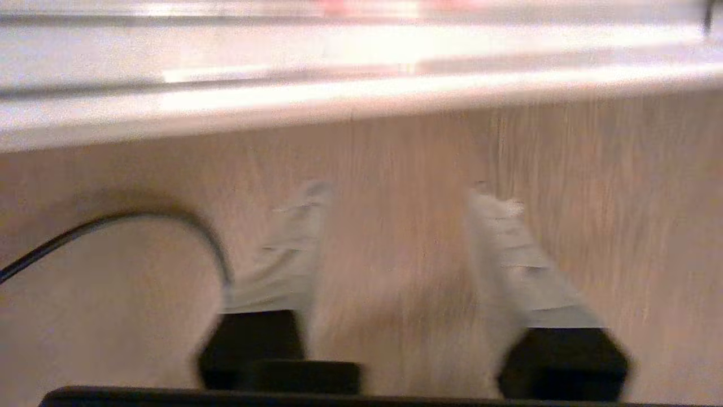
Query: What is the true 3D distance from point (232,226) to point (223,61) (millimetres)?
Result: Roughly 157 millimetres in a straight line.
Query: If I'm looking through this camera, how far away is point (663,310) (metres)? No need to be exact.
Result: Point (663,310) sits about 0.66 metres away.
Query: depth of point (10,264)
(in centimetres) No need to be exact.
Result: The depth is 29 centimetres.
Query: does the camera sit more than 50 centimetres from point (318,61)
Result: No
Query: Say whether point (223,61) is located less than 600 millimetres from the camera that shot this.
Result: Yes
